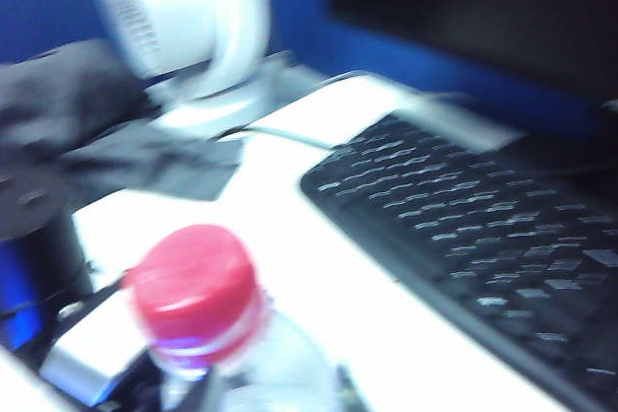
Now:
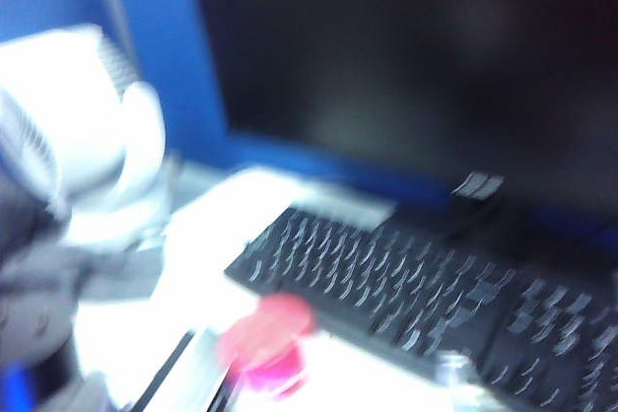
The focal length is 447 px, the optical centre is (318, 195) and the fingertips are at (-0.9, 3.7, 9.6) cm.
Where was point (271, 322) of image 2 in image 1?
[206, 247]
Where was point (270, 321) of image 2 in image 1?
[206, 246]
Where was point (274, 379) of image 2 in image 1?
[184, 337]
